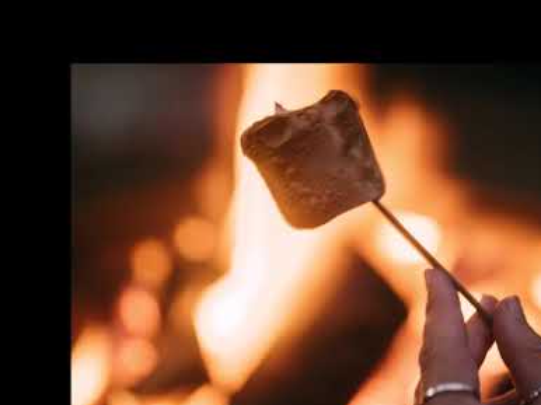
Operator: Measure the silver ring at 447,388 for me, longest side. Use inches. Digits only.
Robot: 0.7
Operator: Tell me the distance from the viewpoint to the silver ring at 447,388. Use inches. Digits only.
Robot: 11.9
